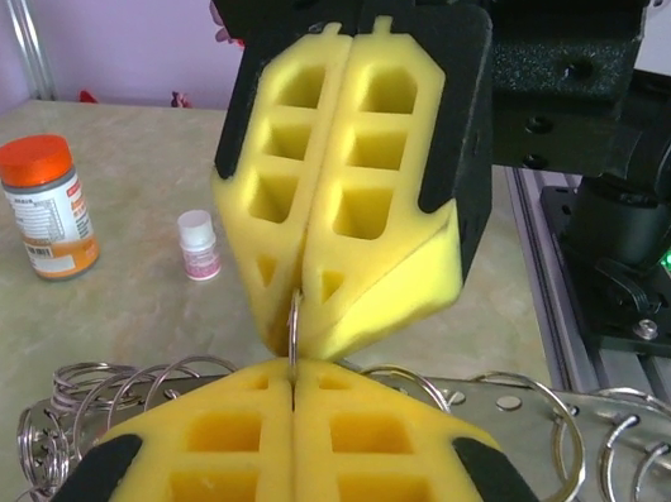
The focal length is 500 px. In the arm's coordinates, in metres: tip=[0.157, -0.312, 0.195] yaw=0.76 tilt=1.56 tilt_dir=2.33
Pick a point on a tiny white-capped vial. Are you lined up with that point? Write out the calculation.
Tiny white-capped vial: at (198, 245)
Where the gripper would land if lowered vertically: (294, 353)
Gap right in the image ~ -0.085 m
Gap up in the image ~ 0.245 m
Image right, in the arm's axes = (cos(yaw), sin(yaw)) = (cos(0.76), sin(0.76)) = (0.725, 0.689)
Image up, in the arm's axes = (-sin(yaw), cos(yaw)) = (-0.689, 0.725)
Move = gap right * image right + gap up * image up = -0.085 * (0.725, 0.689) + 0.245 * (-0.689, 0.725) = (-0.230, 0.119) m
New position = tip + move = (0.157, -0.312) + (-0.230, 0.119) = (-0.073, -0.193) m
Distance to move = sqrt((-0.230)**2 + 0.119**2) = 0.259 m
Lined up (within 0.02 m)? 0.259 >= 0.02, so no
